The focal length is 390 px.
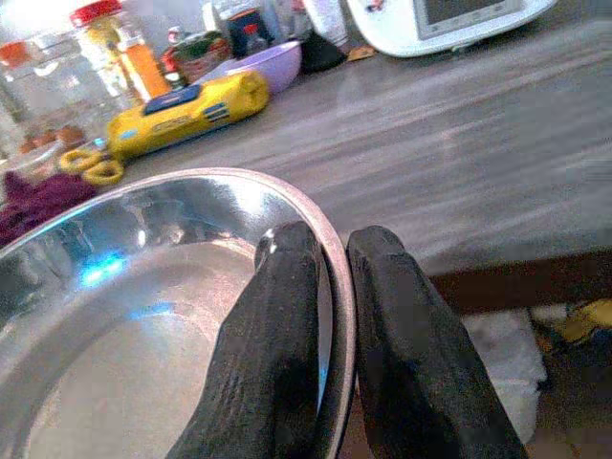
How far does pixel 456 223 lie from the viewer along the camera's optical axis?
22.0 cm

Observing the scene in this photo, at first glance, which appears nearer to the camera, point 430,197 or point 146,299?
point 146,299

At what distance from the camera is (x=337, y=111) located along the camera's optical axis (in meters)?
0.472

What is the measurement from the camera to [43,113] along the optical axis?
0.927 metres

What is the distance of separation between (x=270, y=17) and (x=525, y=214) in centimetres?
69.1

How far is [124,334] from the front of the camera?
0.161 metres

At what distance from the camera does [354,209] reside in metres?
0.269

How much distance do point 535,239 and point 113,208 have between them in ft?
0.666

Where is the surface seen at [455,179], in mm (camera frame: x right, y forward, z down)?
(98, 258, -30)

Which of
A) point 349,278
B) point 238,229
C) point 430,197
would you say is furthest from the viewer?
point 430,197

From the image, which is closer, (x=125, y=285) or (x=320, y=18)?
(x=125, y=285)

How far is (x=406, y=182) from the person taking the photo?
0.276 m

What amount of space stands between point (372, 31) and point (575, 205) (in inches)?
16.10

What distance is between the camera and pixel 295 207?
0.122 meters

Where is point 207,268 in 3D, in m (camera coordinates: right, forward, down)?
(-0.042, 0.164, 0.018)

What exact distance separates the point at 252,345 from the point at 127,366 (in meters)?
0.109

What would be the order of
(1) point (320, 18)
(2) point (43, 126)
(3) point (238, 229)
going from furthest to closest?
(2) point (43, 126)
(1) point (320, 18)
(3) point (238, 229)

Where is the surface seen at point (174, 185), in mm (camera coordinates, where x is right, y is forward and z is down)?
(-57, 167, -17)

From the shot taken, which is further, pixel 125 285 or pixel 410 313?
pixel 125 285

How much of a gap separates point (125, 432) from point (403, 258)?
0.108m

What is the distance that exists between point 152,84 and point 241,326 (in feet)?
2.401

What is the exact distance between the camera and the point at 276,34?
0.751m

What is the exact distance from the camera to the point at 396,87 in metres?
0.476
